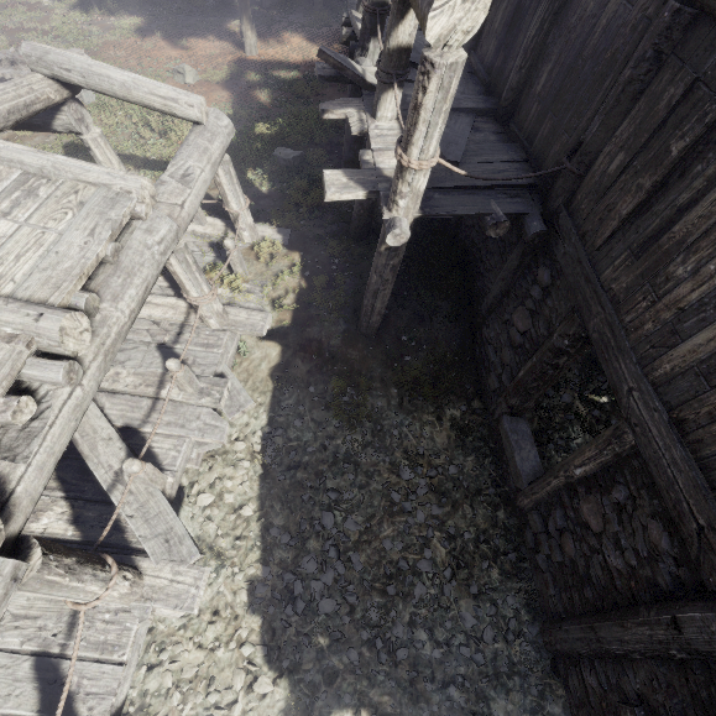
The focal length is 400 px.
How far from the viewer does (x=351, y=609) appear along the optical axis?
6.01 meters

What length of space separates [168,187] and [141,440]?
3610mm

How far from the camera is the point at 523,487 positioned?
19.6 feet

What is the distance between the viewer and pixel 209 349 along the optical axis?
6.78m

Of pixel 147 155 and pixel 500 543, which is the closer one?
pixel 500 543

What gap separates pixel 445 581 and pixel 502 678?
1.45 m

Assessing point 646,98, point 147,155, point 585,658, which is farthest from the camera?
point 147,155

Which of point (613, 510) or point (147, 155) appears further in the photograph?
point (147, 155)

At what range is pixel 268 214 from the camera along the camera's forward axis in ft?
30.0

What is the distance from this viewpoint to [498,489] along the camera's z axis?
23.2 feet

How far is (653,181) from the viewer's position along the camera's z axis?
12.8 ft

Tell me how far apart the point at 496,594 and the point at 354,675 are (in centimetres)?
250

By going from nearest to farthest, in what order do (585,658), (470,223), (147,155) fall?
1. (585,658)
2. (470,223)
3. (147,155)

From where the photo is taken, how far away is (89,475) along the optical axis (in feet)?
17.6

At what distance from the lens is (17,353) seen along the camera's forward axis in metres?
3.43

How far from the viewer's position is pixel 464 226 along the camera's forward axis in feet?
27.0

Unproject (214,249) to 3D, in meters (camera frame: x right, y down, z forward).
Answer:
(-3.00, -2.27, 8.31)

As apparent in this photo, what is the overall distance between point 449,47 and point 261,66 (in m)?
13.6

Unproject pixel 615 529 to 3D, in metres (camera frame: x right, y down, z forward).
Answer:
(2.76, 1.85, 4.22)

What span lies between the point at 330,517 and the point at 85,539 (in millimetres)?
3401

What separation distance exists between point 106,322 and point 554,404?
298 inches

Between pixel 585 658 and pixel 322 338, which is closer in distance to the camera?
pixel 585 658

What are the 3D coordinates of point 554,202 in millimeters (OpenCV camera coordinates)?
(2610, -2063, 5327)
